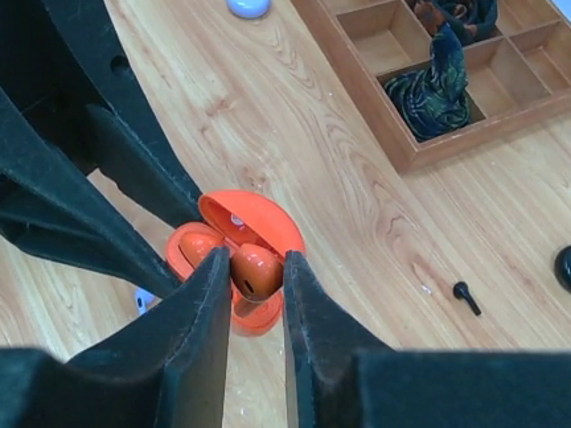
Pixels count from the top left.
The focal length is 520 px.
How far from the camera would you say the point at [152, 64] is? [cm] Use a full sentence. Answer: The point at [152, 64] sits 52.6 cm from the camera.
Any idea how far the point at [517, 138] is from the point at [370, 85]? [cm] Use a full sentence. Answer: The straight-line distance between the point at [517, 138] and the point at [370, 85] is 17.9 cm.
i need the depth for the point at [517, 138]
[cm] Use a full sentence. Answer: In camera coordinates, the point at [517, 138] has a depth of 54.7 cm.
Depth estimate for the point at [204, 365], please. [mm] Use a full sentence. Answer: The camera sees the point at [204, 365] at a depth of 83 mm.
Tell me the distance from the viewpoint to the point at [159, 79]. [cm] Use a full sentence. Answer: From the lens, the point at [159, 79] is about 51.9 cm away.
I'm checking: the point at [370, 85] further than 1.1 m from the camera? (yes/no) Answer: no
